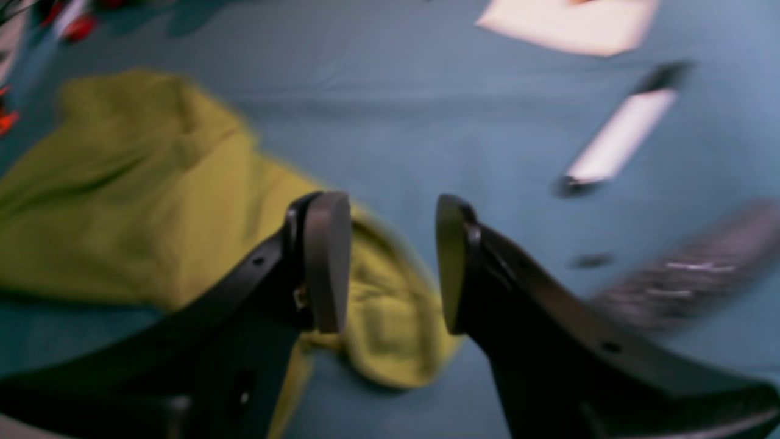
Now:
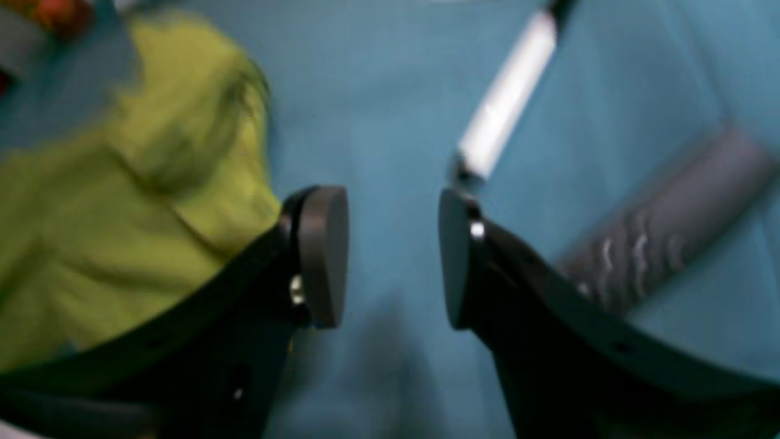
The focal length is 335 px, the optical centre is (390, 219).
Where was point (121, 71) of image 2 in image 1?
[276, 24]
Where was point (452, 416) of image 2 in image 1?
hidden
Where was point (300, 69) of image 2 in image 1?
[443, 66]
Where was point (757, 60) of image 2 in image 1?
out of view
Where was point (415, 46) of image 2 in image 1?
[543, 74]
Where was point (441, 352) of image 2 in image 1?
hidden
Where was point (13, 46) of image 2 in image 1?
out of view
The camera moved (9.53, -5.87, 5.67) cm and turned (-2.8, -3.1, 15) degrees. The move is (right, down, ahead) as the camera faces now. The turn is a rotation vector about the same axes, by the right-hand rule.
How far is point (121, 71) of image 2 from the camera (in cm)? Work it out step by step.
Match in image 1: (276, 24)
Lens distortion: small
Corrected for the turn = (276, 24) rotated by (2.8, 3.1, -15) degrees = (244, 41)
Disparity in x = 244 - 121 = 123 px
Pixels from centre = 244 - 390 = -146 px
Depth = (focal length * move right - pixels from centre * move ahead) / disparity = (335 * 9.53 - (-146) * 5.67) / 123 = (3192.55 - (-827.82)) / 123 = 4020.37 / 123 = 32.7 cm
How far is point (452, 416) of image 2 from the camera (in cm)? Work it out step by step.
Match in image 1: hidden, so can't triangulate
Depth by eye: about 17.7 cm
